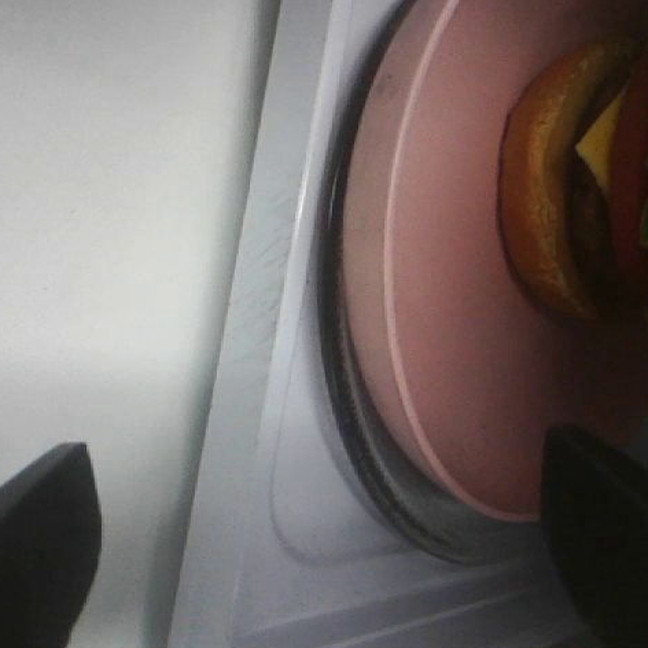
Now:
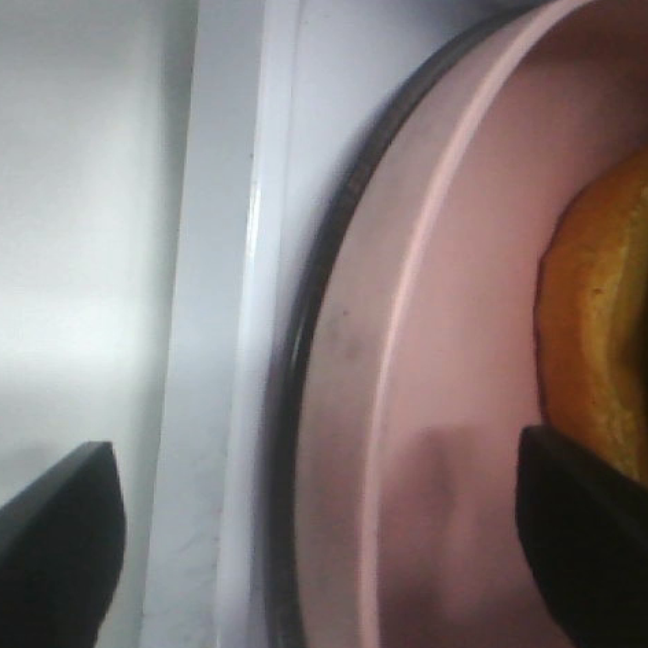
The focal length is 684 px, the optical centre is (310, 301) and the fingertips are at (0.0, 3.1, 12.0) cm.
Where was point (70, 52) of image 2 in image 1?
out of view
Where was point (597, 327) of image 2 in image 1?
[539, 145]
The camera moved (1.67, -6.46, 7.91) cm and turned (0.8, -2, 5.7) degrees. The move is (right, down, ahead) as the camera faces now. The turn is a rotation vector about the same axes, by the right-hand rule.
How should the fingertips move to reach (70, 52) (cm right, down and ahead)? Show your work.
Match in image 1: out of view, so can't triangulate
Estimated depth ≈ 14.8 cm
Right of the camera = (x - centre x) × depth / focal length = (70 - 310) × 14.8 / 684 = -5.2 cm
Down from the camera = (y - centre y) × depth / focal length = (52 - 301) × 14.8 / 684 = -5.4 cm
Offset = (right, down, depth) - fingertips = (-5.2, -5.4, 14.8) - (0.0, 3.1, 12.0) = (-5.2, -8.5, 2.8) cm
Between the fingers? no
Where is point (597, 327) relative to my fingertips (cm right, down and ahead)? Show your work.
Match in image 1: (539, 145)
Lens distortion: small
Corrected for the turn = (539, 145) rotated by (-0.8, 2, -5.7) degrees = (549, 130)
Shift in y = 130 - 327 = -197 px
Pixels from centre = 130 - 301 = -171 px
Depth = (focal length × move down - pixels from centre × move ahead) / shift = (684 × (-6.46) - (-171) × 7.91) / (-197) = (-4418.64 - (-1352.61)) / (-197) = -3066.03 / (-197) = 15.6 cm
Right of the camera = (x - centre x) × depth / focal length = (597 - 310) × 15.6 / 684 = 6.5 cm
Down from the camera = (y - centre y) × depth / focal length = (327 - 301) × 15.6 / 684 = 0.6 cm
Offset = (right, down, depth) - fingertips = (6.5, 0.6, 15.6) - (0.0, 3.1, 12.0) = (6.5, -2.5, 3.6) cm
Between the fingers? no
